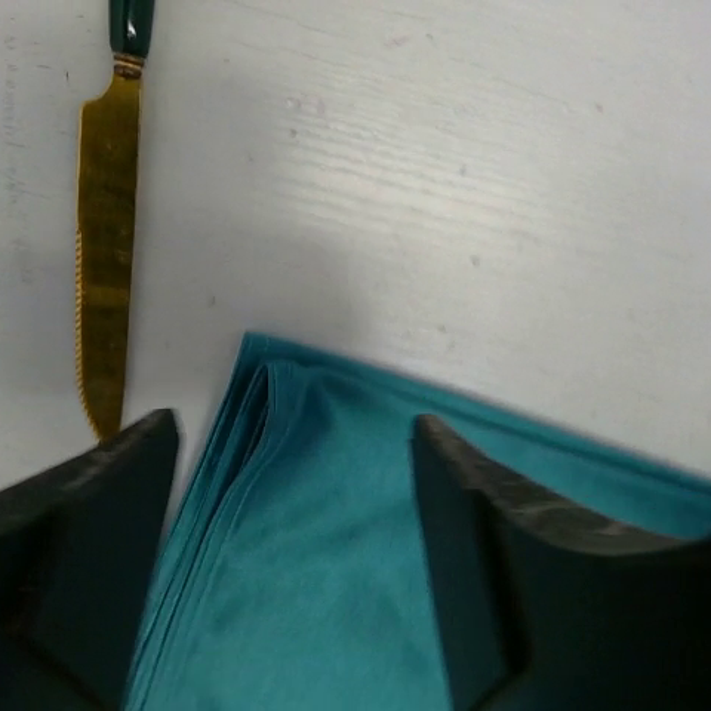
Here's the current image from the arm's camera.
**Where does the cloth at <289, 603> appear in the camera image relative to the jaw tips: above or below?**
Below.

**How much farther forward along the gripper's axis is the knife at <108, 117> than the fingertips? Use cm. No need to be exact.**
7 centimetres.

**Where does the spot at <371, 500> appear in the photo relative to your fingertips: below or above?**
Below.

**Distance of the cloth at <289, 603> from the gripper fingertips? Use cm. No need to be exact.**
9 centimetres.

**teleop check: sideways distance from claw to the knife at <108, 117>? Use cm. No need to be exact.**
Left 5 centimetres.

